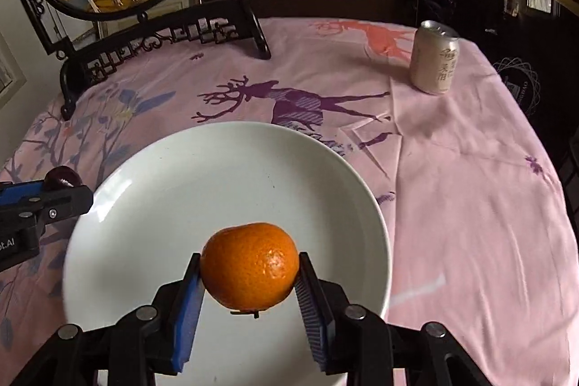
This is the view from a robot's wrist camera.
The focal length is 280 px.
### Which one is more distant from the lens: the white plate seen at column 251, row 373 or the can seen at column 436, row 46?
the can

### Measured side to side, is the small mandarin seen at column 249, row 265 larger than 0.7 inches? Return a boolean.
true

